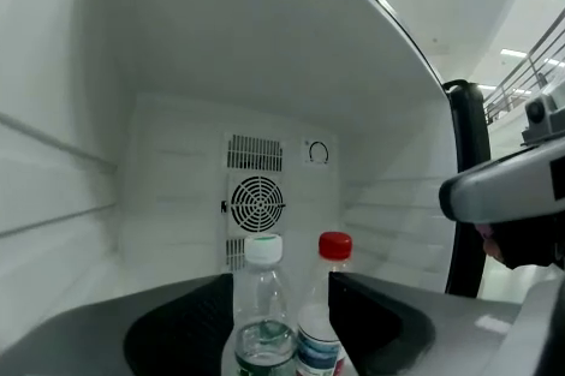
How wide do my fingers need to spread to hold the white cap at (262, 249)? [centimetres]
approximately 3.0 cm
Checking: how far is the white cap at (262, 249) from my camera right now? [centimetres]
approximately 13.9 cm
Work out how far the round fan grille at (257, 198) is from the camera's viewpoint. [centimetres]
approximately 25.4 cm
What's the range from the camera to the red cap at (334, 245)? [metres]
approximately 0.158 m
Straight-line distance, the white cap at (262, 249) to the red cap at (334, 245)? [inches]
approximately 2.6 in
